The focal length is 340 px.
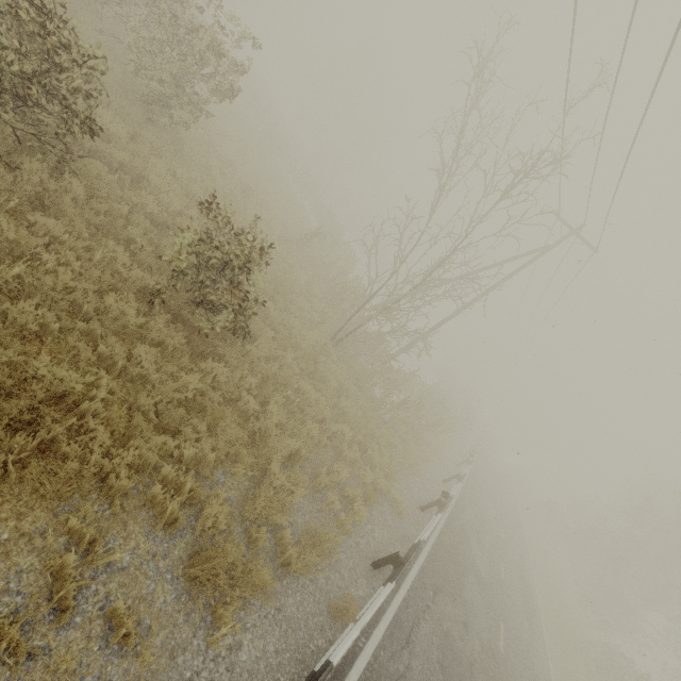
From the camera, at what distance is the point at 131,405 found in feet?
17.1

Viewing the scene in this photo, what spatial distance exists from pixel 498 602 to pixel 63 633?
48.5 feet

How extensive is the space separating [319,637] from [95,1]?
19.2 meters

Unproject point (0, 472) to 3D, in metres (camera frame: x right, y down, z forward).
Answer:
(-3.38, 1.32, 3.39)

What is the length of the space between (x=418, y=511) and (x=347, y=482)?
4561 mm

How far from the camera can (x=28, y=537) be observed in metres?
3.36

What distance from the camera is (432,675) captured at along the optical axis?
7.10 m

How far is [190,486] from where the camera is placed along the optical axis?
4.91m

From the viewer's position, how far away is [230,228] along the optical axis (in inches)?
257

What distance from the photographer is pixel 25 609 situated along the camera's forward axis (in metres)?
3.06

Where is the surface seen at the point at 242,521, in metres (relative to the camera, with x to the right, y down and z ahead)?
(-1.60, 2.95, 5.54)

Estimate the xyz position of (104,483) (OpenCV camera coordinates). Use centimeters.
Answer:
(-296, 179, 427)

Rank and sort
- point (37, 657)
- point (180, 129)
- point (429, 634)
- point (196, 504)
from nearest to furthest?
point (37, 657)
point (196, 504)
point (429, 634)
point (180, 129)

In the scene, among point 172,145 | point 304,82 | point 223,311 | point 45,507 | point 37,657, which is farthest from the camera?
point 304,82

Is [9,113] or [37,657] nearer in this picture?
[37,657]

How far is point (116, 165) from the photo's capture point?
7.89 metres

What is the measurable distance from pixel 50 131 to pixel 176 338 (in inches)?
154

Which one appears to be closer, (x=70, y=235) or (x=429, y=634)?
(x=70, y=235)

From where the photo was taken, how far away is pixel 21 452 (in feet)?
12.2

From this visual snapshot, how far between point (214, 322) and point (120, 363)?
1.98m

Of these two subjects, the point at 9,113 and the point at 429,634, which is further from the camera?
the point at 429,634
